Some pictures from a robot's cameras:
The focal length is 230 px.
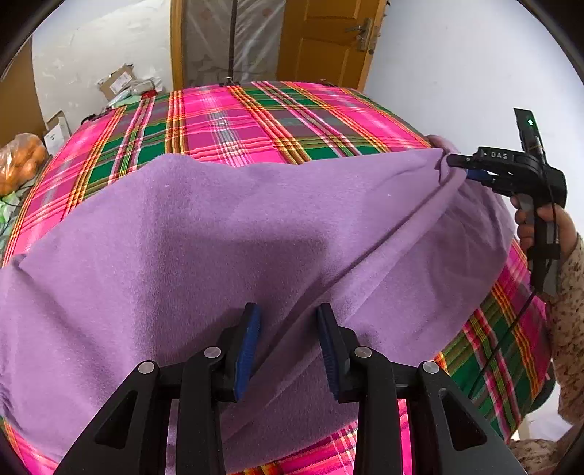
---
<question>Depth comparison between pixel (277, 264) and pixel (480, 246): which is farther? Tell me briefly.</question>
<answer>It's pixel (480, 246).</answer>
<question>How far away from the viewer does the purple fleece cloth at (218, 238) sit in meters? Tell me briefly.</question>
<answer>Estimated at 0.122 metres.</answer>
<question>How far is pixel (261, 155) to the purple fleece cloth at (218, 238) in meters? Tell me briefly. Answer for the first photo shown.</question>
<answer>Around 0.142 metres, point to point.</answer>
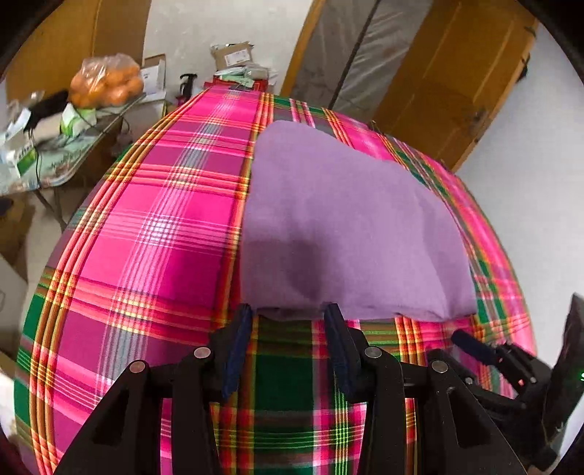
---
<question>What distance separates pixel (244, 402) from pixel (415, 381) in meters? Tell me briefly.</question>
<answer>Approximately 0.094 metres.</answer>
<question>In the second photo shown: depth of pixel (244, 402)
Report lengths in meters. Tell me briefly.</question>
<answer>Around 0.107 metres.</answer>
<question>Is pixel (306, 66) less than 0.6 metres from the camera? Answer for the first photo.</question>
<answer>no</answer>
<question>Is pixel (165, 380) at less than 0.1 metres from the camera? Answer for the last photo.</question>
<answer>yes</answer>
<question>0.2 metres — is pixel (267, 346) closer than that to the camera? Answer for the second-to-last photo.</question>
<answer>yes</answer>
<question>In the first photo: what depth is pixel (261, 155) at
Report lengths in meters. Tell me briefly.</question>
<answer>It's 0.226 metres away.</answer>
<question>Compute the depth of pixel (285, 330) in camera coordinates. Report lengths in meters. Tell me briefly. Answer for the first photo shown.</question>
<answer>Roughly 0.117 metres.</answer>
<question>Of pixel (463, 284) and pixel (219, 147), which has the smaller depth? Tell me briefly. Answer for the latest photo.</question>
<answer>Pixel (463, 284).</answer>
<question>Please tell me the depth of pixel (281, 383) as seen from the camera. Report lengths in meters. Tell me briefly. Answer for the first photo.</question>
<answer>It's 0.101 metres away.</answer>
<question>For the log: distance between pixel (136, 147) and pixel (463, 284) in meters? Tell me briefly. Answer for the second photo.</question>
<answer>Just about 0.378 metres.</answer>
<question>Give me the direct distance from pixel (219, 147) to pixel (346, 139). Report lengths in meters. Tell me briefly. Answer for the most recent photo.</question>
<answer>They're about 0.231 metres apart.</answer>
